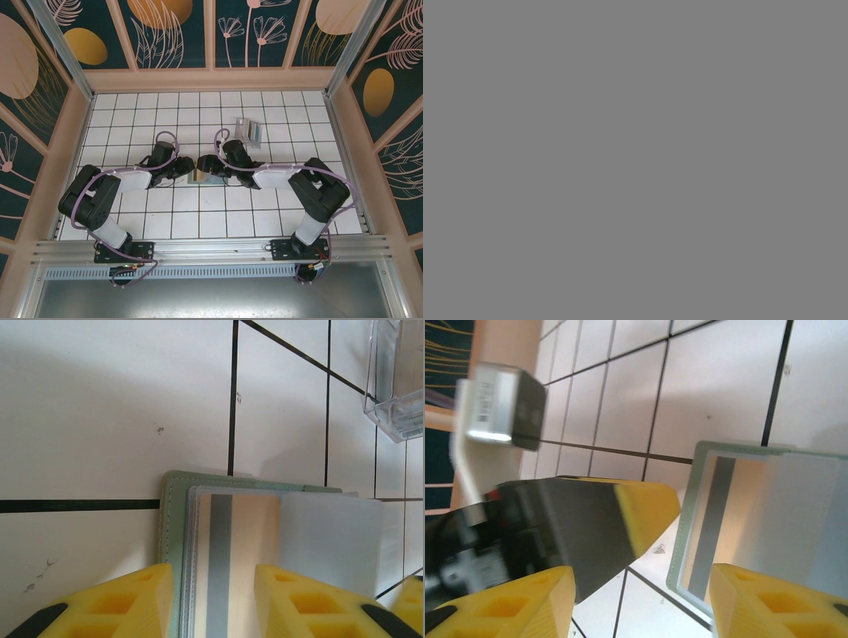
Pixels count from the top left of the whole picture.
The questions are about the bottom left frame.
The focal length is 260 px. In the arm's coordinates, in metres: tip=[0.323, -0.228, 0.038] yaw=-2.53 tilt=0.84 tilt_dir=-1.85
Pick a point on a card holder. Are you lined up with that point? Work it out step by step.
Card holder: pixel (170, 518)
Where the gripper would land if lowered vertically: (180, 562)
Offset right in the image ≈ -0.004 m
Offset up in the image ≈ 0.019 m
Image right, in the arm's axes = (cos(yaw), sin(yaw)) = (cos(-2.53), sin(-2.53)) = (-0.819, -0.574)
Image up, in the arm's axes = (-sin(yaw), cos(yaw)) = (0.574, -0.819)
Move = offset right × image right + offset up × image up = -0.004 × (-0.819, -0.574) + 0.019 × (0.574, -0.819) = (0.014, -0.013) m
Goal = tip + move = (0.323, -0.228) + (0.014, -0.013) = (0.337, -0.241) m
Distance to move = √(0.014² + (-0.013)²) = 0.019 m
Lined up (within 0.02 m)? 0.019 < 0.02, so yes
